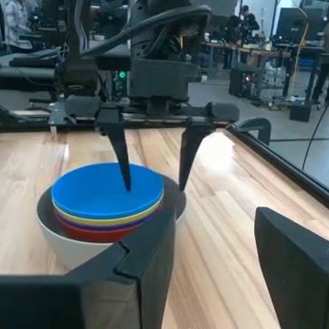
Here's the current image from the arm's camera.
| gripper-frame vertical shift to the grey bowl located at (64, 239) (inches; use signs: + is down) | +3.8 |
| the grey bowl located at (64, 239) left or right of hand | left |
| jaw tips to the grey bowl located at (64, 239) forward along the gripper's axis (inches) | 4.9 |
